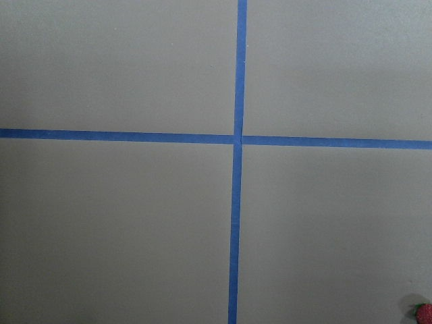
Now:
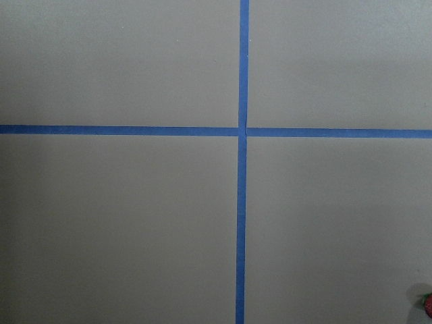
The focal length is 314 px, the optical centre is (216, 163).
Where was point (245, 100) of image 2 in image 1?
[241, 108]
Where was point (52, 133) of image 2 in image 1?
[39, 137]
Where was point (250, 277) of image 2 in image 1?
[243, 287]
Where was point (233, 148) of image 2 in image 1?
[228, 156]
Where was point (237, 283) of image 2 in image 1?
[229, 293]
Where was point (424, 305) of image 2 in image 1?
[415, 315]
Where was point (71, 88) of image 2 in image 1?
[60, 91]
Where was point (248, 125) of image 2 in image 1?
[244, 133]
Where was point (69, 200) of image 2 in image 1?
[57, 208]
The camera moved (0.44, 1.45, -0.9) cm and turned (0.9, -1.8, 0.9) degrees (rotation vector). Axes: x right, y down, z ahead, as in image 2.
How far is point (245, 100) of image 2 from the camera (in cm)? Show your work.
Match in image 1: (241, 108)
Lens distortion: small
Corrected for the turn = (241, 108) rotated by (-0.9, 1.8, -0.9) degrees = (250, 112)
Shift in y = 112 - 100 = 12 px
Pixels from centre = 112 - 163 = -51 px
Depth = (focal length * move down - pixels from centre * move ahead) / shift = (314 * 1.45 - (-51) * (-0.9)) / 12 = (455.3 - 45.9) / 12 = 409.4 / 12 = 34.1 cm
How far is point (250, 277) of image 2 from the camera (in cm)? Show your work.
Match in image 1: (243, 287)
Lens distortion: small
Corrected for the turn = (243, 287) rotated by (-0.9, 1.8, -0.9) degrees = (255, 293)
Shift in y = 293 - 277 = 16 px
Pixels from centre = 293 - 163 = 130 px
Depth = (focal length * move down - pixels from centre * move ahead) / shift = (314 * 1.45 - 130 * (-0.9)) / 16 = (455.3 - (-117)) / 16 = 572.3 / 16 = 35.8 cm
